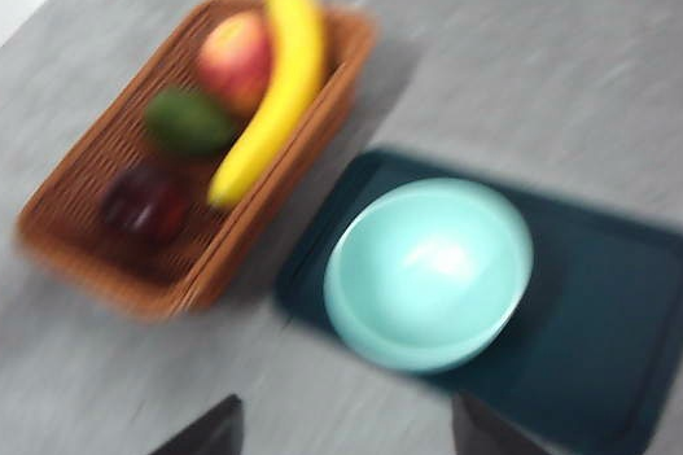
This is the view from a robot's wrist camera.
Along the gripper's pointing direction, the black tray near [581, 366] lies ahead of the fingertips by 210 mm.
The left/right displacement of the black tray relative to the tool tip is 145 mm to the right.
From the fingertips, the distance to the teal bowl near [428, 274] comes to 296 mm.
